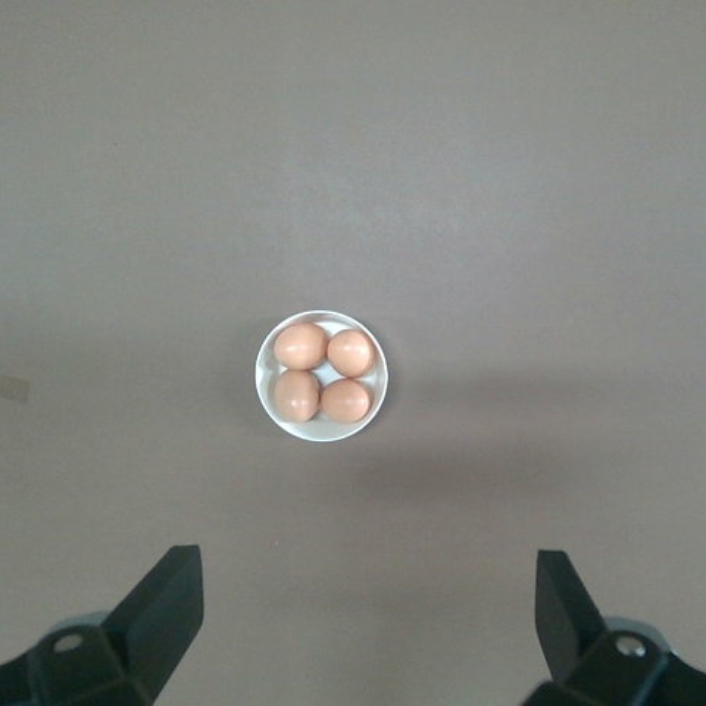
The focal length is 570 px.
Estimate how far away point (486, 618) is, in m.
0.589
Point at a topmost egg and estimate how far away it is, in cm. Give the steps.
Position in the image: (299, 346)
Opposite edges: (274, 346), (325, 346)
Size in the image = 325 - 274 = 51 px
Physical size ≈ 4.5 cm
Distance = focal length · physical size / size in the image = 570 · 4.5 / 51 = 50.3 cm
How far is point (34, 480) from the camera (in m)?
0.574
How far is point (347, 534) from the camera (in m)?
0.578
